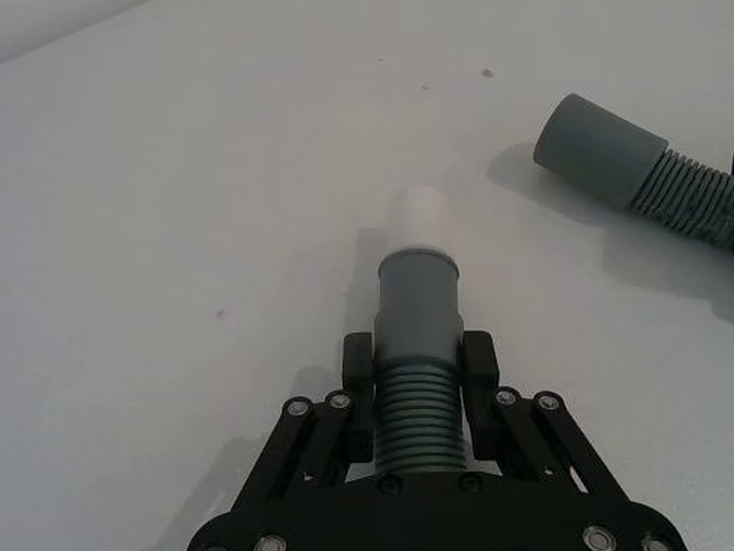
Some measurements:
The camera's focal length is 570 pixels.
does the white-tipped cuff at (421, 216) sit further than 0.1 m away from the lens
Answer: yes
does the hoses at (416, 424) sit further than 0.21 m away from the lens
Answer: no
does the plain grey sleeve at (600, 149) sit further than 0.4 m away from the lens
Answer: no
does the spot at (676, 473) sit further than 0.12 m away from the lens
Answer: yes
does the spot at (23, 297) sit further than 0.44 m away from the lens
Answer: no
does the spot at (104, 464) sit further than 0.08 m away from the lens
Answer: yes
